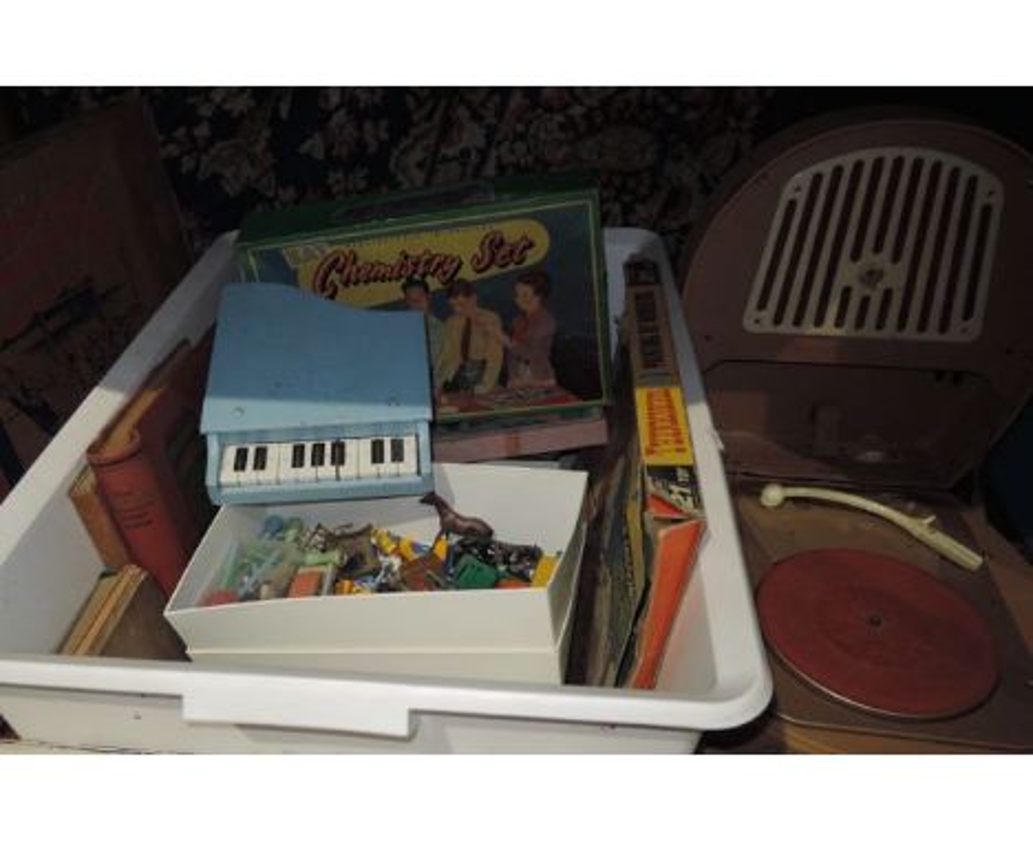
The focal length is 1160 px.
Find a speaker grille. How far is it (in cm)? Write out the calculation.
Position in the image: (879, 248)
Opposite edges: (753, 285), (998, 215)
Size in pixels = √((998 - 753)² + (285 - 215)²) = 255 px
Actual size ≈ 21.2 cm
Distance = focal length × actual size / size in pixels = 1160 × 21.2 / 255 = 96.4 cm
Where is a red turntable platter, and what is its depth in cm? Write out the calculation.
Position in the image: (877, 634)
Opposite edges: (760, 585), (996, 683)
Size in pixels = √((996 - 760)² + (683 - 585)²) = 256 px
Actual size ≈ 20.5 cm
Distance = focal length × actual size / size in pixels = 1160 × 20.5 / 256 = 92.9 cm
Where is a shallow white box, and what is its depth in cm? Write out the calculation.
Position in the image: (409, 614)
Opposite edges: (175, 623), (577, 561)
Size in pixels = √((577 - 175)² + (623 - 561)²) = 407 px
Actual size ≈ 29.9 cm
Distance = focal length × actual size / size in pixels = 1160 × 29.9 / 407 = 85.2 cm
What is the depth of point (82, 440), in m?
0.879
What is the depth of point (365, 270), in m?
0.980
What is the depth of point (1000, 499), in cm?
104.6
